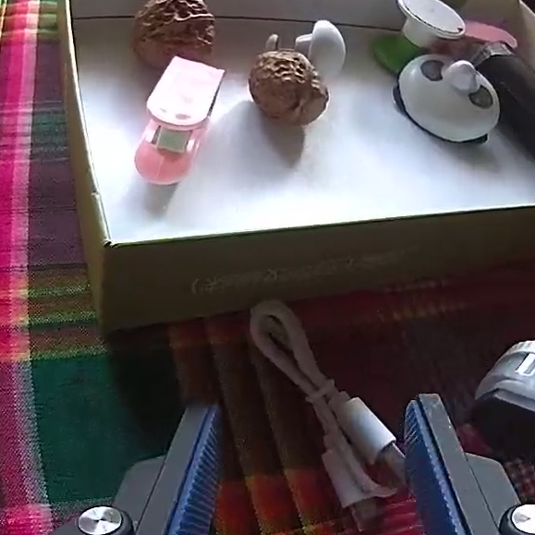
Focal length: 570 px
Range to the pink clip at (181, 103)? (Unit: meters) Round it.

0.16 m.

